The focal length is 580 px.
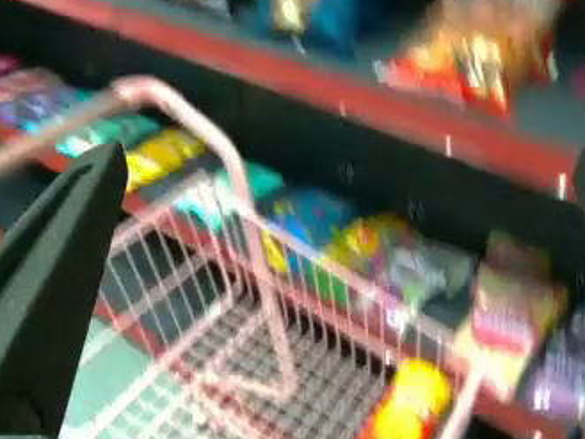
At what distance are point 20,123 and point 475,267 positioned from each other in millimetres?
1050

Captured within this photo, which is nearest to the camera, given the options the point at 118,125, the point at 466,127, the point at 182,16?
the point at 466,127

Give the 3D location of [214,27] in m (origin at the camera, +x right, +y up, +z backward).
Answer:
(-0.116, 0.294, -0.870)

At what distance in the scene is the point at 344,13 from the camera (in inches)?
30.54

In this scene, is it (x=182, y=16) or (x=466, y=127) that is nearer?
(x=466, y=127)

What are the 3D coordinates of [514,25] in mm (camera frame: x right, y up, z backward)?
(269, 233, -668)

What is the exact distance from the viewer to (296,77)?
0.774 meters

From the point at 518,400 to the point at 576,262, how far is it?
320 mm

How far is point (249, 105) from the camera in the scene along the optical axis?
4.131 ft

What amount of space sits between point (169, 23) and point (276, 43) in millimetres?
189

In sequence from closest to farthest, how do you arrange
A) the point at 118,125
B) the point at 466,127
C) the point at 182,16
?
the point at 466,127, the point at 182,16, the point at 118,125

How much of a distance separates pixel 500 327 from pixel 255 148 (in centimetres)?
68.2

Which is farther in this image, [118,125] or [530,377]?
[118,125]

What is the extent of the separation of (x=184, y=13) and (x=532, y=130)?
57.3 centimetres

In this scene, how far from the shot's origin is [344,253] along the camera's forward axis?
0.994 m

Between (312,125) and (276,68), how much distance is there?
0.399 m

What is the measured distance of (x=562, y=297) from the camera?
0.925 metres

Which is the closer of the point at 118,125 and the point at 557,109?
the point at 557,109

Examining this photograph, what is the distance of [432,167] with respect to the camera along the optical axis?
106.7cm

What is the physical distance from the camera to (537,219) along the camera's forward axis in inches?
39.34

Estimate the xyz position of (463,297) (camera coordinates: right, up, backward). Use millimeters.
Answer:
(285, -128, -947)

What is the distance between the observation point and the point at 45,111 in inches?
53.72

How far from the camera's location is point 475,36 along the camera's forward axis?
0.674m
